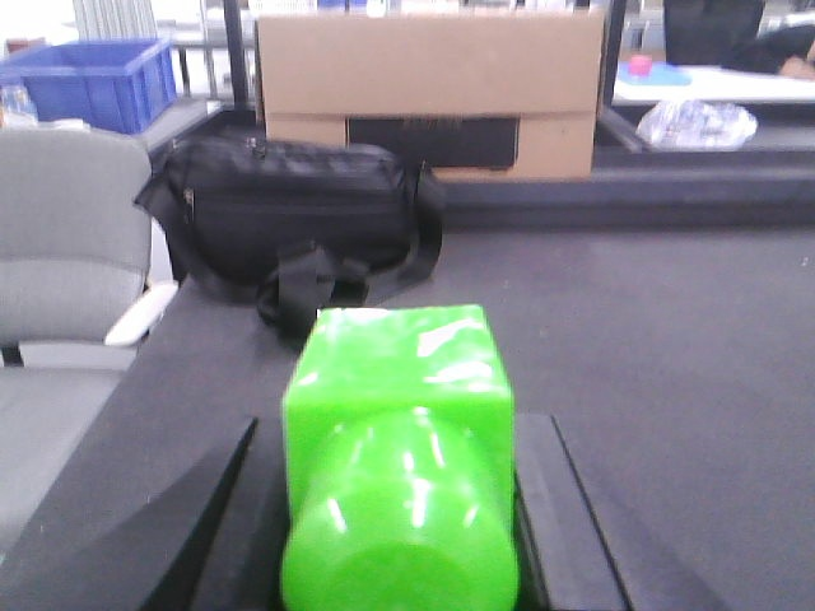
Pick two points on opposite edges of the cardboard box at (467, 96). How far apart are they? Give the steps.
Physical size ~ 44.9 cm
Edge pixels: (264, 96), (596, 96)
Apparent size = 596 - 264 = 332 px
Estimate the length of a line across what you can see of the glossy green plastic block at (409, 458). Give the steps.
Physical size ~ 3.2 cm
Edge pixels: (287, 458), (511, 458)
Apparent size = 511 - 287 = 224 px
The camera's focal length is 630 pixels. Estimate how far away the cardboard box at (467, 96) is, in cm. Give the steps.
Depth = focal length * physical size / apparent size = 630 * 44.9 / 332 = 85.2 cm
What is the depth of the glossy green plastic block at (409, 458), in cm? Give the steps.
Depth = focal length * physical size / apparent size = 630 * 3.2 / 224 = 9.0 cm
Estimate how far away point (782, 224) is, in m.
0.908
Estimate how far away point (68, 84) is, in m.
1.342
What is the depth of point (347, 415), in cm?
8.9
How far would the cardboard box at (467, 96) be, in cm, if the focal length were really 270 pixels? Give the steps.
Depth = focal length * physical size / apparent size = 270 * 44.9 / 332 = 36.5 cm
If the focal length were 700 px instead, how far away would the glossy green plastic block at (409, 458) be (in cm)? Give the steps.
Depth = focal length * physical size / apparent size = 700 * 3.2 / 224 = 10.0 cm
